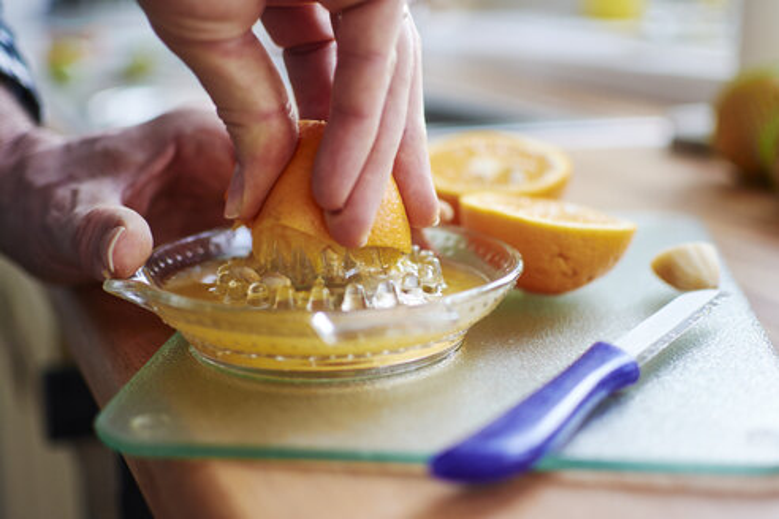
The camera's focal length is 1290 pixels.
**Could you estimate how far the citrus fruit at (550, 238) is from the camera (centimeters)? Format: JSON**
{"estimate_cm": 54.0}

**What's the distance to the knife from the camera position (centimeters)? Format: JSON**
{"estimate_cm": 42.8}

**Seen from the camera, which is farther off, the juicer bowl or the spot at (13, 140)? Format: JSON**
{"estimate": "spot at (13, 140)"}

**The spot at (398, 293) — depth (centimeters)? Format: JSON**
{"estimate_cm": 49.6}

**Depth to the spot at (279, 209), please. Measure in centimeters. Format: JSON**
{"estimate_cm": 48.9}

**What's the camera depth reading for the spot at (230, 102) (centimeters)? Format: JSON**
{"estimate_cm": 47.0}

